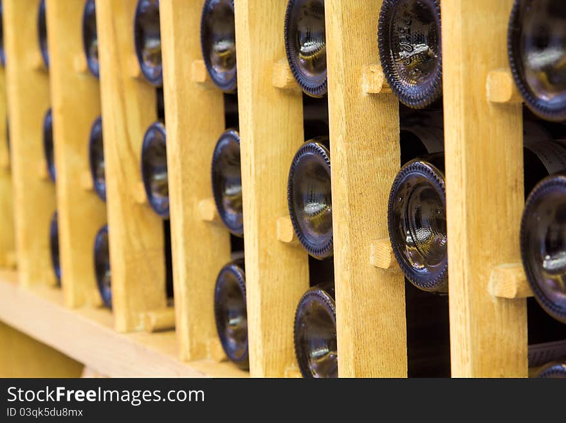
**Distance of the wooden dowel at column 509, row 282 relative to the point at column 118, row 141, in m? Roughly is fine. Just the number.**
0.47

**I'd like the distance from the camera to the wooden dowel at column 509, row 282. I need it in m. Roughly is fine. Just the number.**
0.76

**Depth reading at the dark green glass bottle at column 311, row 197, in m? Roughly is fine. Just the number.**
0.92

